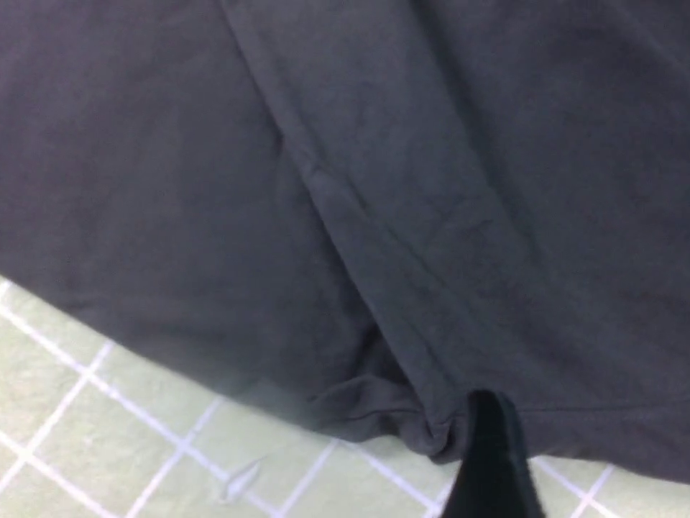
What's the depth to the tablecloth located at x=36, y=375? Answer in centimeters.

27.0 centimetres

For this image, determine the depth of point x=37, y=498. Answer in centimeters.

26.6 centimetres

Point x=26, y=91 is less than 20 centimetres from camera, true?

No

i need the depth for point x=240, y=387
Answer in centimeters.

26.4 centimetres

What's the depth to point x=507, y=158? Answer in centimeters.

26.1 centimetres

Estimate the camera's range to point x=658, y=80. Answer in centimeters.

25.7 centimetres

